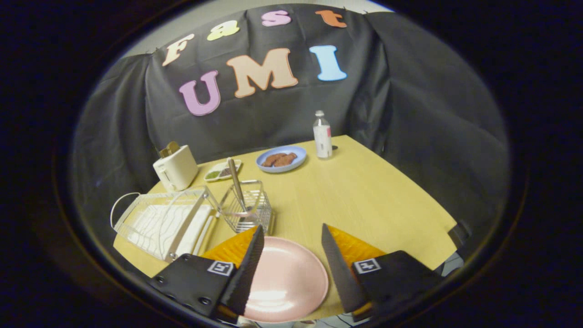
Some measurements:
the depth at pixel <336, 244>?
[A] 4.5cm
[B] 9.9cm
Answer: B
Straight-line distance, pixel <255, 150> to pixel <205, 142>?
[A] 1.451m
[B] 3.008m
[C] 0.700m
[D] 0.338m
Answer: D
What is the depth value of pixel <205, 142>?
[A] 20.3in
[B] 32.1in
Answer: B
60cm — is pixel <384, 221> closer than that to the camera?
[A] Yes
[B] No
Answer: A
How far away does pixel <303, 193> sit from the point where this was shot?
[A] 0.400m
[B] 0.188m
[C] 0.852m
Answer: A
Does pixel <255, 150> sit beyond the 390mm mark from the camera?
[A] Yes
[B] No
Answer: A
